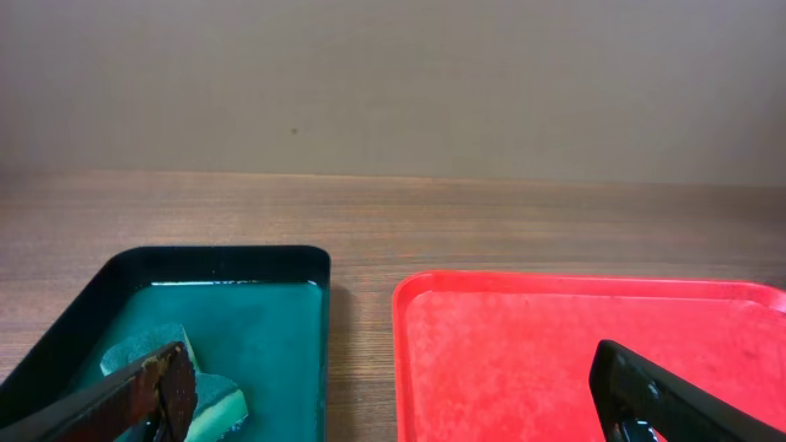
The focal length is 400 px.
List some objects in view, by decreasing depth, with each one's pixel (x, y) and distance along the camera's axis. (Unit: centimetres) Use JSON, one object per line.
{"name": "dark green tray", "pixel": [253, 316], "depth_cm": 33.6}
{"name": "red plastic tray", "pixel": [480, 356], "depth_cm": 31.6}
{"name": "green sponge", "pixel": [132, 349], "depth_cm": 26.3}
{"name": "green sponge", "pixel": [221, 407], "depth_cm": 23.6}

